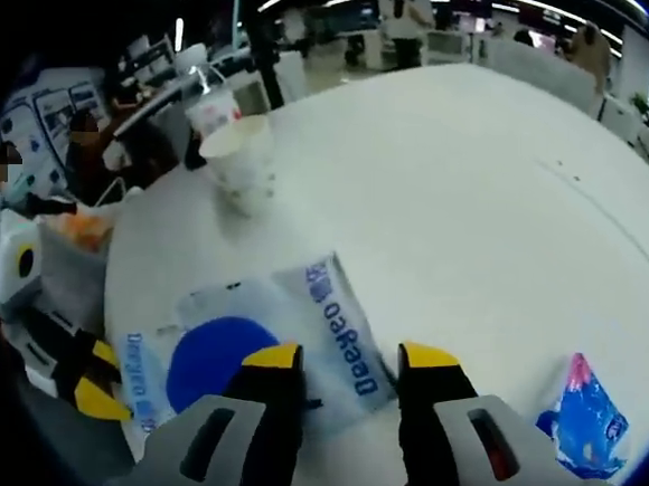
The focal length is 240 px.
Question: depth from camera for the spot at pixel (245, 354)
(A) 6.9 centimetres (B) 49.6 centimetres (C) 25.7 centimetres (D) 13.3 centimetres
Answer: D

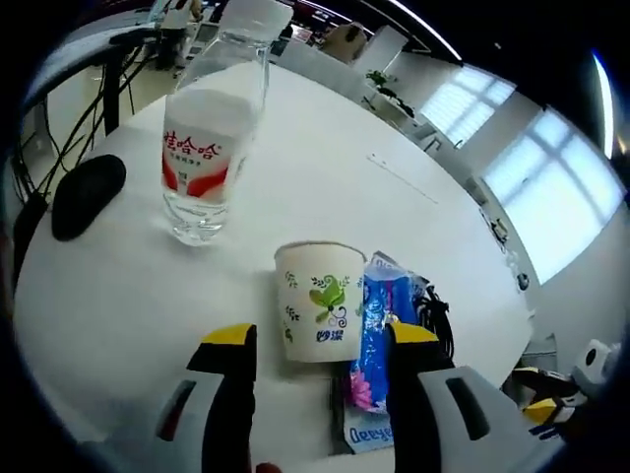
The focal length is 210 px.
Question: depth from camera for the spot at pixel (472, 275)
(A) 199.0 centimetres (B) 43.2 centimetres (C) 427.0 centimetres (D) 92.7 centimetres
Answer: B

